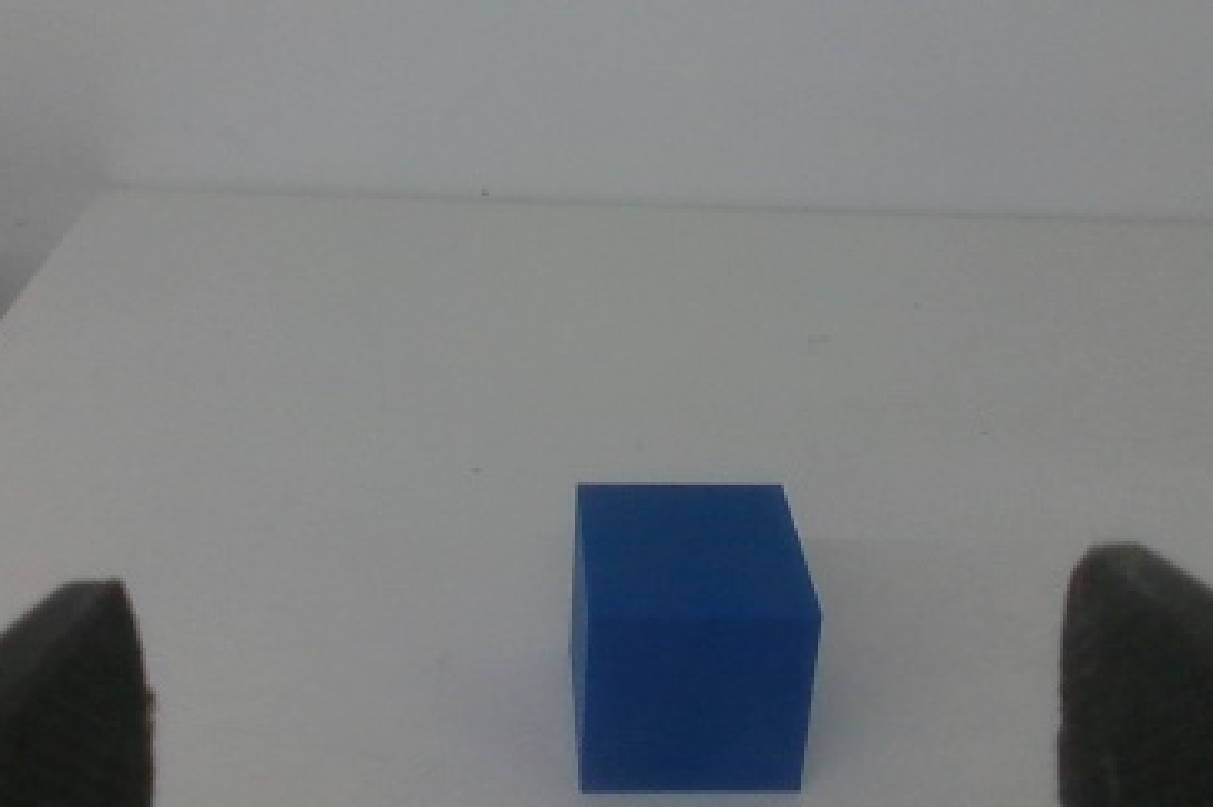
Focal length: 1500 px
What would you say the width of the blue cube at [696, 632] is? Roughly is fine. Answer: roughly 5 cm
How far into the scene is the blue cube at [696, 632], counting from the camera? Roughly is fine. Answer: roughly 32 cm
Range to the white counter at [832, 323]? Roughly is fine. Answer: roughly 56 cm
